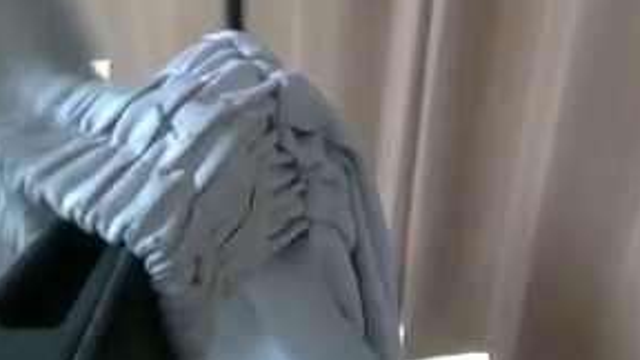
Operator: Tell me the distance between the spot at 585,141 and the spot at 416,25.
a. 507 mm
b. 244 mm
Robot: b. 244 mm
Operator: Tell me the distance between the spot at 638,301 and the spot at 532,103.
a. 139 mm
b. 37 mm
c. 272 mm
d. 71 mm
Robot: c. 272 mm
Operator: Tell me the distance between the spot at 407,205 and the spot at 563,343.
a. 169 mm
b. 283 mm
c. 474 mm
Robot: b. 283 mm
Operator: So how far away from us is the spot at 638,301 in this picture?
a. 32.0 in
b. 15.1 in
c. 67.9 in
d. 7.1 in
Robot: a. 32.0 in
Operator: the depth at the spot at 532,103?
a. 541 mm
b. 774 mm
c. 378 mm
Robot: b. 774 mm
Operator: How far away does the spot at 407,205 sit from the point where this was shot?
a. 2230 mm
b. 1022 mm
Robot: b. 1022 mm
